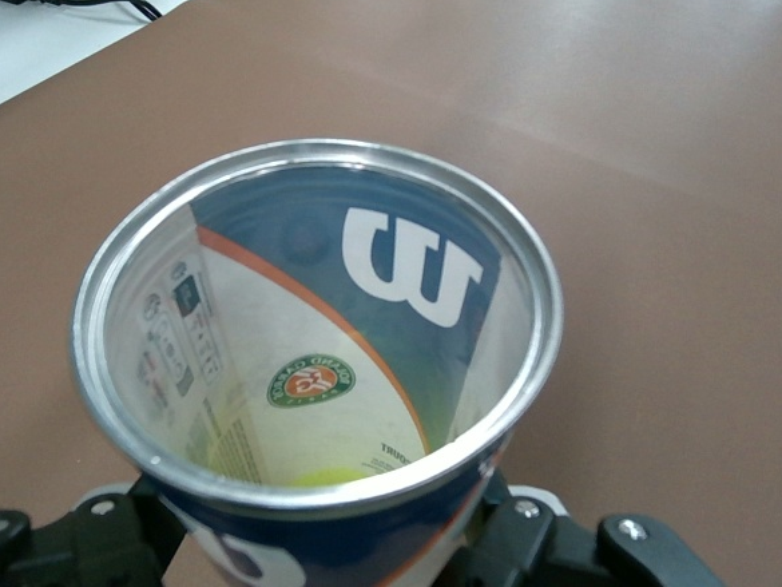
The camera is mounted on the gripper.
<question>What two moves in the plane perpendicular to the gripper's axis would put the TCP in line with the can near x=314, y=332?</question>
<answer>Left: 0.005 metres and up: 0.042 metres</answer>
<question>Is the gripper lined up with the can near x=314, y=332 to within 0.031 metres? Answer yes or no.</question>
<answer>No</answer>
